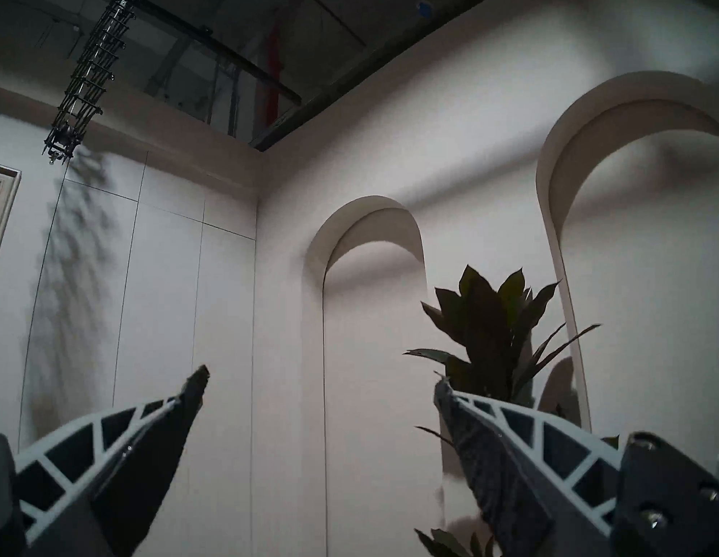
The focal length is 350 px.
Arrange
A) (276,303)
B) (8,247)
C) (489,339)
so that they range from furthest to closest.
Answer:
(276,303)
(8,247)
(489,339)

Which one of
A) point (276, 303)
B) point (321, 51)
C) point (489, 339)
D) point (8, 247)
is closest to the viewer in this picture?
point (489, 339)

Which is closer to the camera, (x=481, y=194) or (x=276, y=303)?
(x=481, y=194)

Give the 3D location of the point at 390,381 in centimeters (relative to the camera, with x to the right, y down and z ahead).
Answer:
(15.9, 50.0, 170.6)

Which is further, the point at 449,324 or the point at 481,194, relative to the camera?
the point at 481,194

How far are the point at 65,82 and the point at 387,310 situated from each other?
84.63 inches

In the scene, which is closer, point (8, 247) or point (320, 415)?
point (8, 247)

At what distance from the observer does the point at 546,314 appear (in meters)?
1.175

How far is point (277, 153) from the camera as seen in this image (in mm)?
2539

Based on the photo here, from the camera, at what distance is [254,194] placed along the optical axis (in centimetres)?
245.6

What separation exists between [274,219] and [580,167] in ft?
5.735

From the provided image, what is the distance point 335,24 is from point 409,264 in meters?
2.788

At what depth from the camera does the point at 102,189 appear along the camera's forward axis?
64.25 inches

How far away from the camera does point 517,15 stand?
1501mm

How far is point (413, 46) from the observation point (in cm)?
189.3

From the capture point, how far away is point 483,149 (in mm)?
1481

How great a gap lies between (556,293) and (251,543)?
2057 millimetres

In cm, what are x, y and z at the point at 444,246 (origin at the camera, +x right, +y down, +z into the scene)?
(35.8, -13.6, 149.4)

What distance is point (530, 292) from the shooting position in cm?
122.5

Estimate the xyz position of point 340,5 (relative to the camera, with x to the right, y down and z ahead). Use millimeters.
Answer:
(-137, -2490, 2985)

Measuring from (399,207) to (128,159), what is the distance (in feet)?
4.988

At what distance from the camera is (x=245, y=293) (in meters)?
2.204

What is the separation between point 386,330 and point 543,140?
1.078 metres
